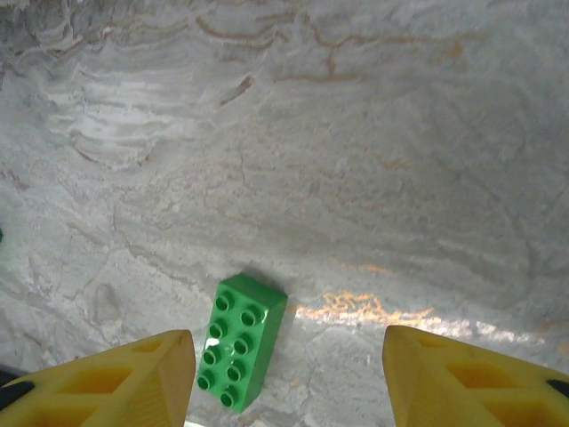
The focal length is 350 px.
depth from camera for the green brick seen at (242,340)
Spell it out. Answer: seventeen centimetres
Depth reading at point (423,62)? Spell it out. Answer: fourteen centimetres
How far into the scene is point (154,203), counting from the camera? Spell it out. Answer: twenty-two centimetres
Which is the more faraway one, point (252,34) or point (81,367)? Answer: point (252,34)
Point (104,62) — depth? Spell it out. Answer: twenty-three centimetres
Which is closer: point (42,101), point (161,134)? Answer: point (161,134)
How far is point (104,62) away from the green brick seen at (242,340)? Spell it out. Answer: twenty centimetres
